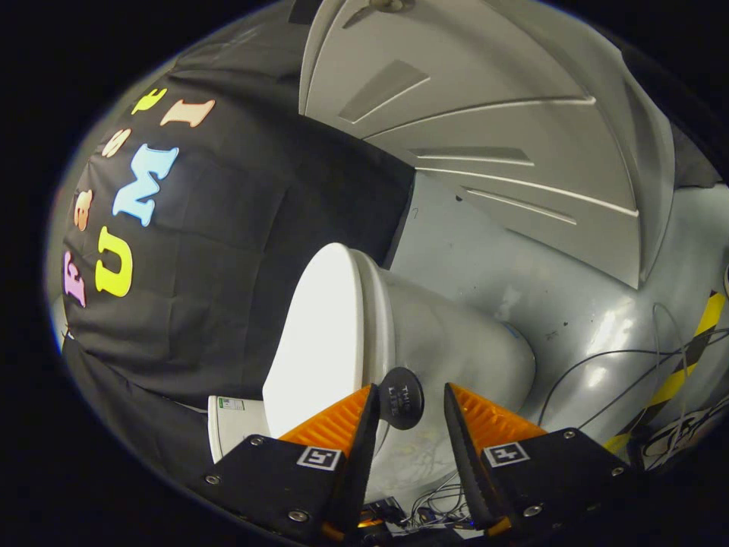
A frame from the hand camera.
| depth of the white door at (497,137) (mm) | 138 |
| the floor at (566,304) depth from viewpoint (mm) | 355 |
| the square black-and-white marker at (320,457) or the spot at (352,173) nearer camera | square black-and-white marker at (320,457) |
| the spot at (541,395) distance from viewpoint (mm) | 337 |
| closer to camera (the spot at (350,247) vs the spot at (363,118)) | spot at (363,118) |
